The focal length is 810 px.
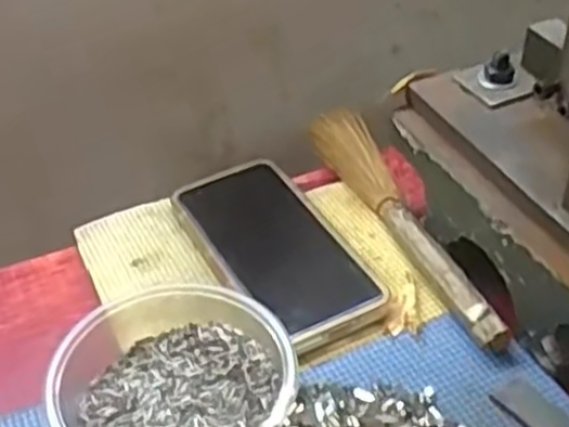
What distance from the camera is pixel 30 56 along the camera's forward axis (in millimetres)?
675

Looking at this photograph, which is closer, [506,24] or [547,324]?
[547,324]

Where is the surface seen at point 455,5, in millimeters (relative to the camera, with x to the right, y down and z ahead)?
(142, -173, 682)

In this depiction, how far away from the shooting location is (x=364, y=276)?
470 mm

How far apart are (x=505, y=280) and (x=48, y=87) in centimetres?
43.3

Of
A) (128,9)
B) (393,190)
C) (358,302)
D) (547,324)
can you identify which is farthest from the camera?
(128,9)

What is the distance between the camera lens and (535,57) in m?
0.439

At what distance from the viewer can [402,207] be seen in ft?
1.678

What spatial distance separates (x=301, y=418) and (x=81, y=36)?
0.414 meters

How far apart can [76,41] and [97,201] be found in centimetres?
14.3

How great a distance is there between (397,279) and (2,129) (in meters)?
0.389

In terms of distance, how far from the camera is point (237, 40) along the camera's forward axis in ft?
2.248

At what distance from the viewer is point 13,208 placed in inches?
27.99

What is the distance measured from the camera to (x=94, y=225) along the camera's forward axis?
52.9 centimetres

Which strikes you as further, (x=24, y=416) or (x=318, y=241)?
(x=318, y=241)

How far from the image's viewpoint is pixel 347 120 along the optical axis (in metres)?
0.582

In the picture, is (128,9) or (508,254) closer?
(508,254)

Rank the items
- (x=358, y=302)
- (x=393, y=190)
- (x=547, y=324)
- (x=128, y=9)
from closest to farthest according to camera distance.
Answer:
(x=547, y=324), (x=358, y=302), (x=393, y=190), (x=128, y=9)

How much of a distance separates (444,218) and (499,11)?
27.7 cm

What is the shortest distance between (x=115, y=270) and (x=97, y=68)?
255 millimetres

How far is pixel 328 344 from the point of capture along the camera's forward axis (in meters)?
0.444

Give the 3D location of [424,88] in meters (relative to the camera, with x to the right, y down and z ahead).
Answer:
(0.085, -0.076, 0.498)

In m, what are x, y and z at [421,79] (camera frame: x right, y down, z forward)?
(0.084, -0.083, 0.505)
